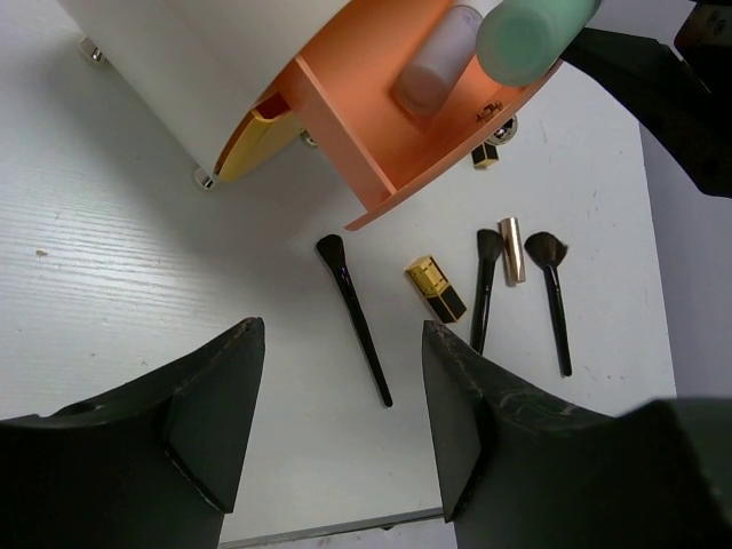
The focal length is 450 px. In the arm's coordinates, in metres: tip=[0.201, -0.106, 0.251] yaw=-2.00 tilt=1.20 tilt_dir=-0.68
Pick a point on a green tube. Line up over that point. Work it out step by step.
Green tube: at (524, 34)
Spot straight below the gripper: (185, 363)
Offset right in the image ≈ 0.052 m
Offset up in the image ≈ 0.108 m
Image right, in the arm's axes = (cos(yaw), sin(yaw)) = (cos(-2.00), sin(-2.00)) = (-0.416, -0.909)
Image up, in the arm's axes = (-sin(yaw), cos(yaw)) = (0.909, -0.416)
Move = offset right × image right + offset up × image up = 0.052 × (-0.416, -0.909) + 0.108 × (0.909, -0.416) = (0.077, -0.092) m
Goal = tip + move = (0.201, -0.106) + (0.077, -0.092) = (0.278, -0.198) m
Distance to move = √(0.077² + (-0.092)²) = 0.120 m
Lined up already (within 0.02 m)? 0.120 ≥ 0.02, so no
